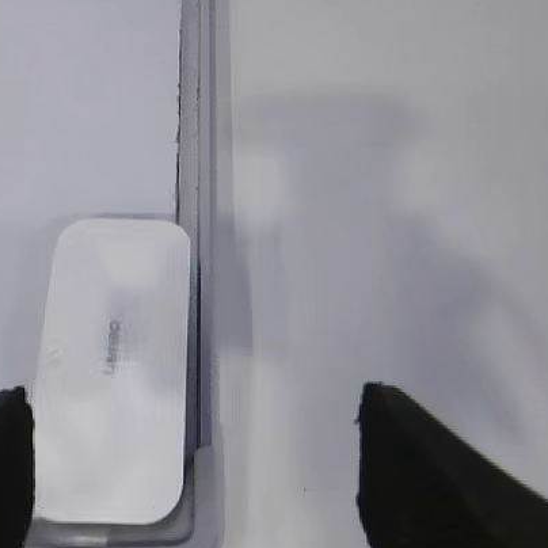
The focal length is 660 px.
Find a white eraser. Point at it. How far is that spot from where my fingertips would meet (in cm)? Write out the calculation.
Where the fingertips would meet: pixel (194, 428), depth ≈ 12.1 cm
White eraser: pixel (109, 388), depth ≈ 26.6 cm
Ahead = object depth - fingertip depth = 26.6 - 12.1 = 14.5 cm
Right of the fingertips ≈ -3.6 cm
Down from the fingertips ≈ 1.5 cm
Distance = √(ahead² + right² + down²) = √(14.5² + (-3.6)² + 1.5²) = 15.0 cm
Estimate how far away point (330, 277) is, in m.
0.336
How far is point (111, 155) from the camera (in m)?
0.352
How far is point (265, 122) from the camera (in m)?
0.375
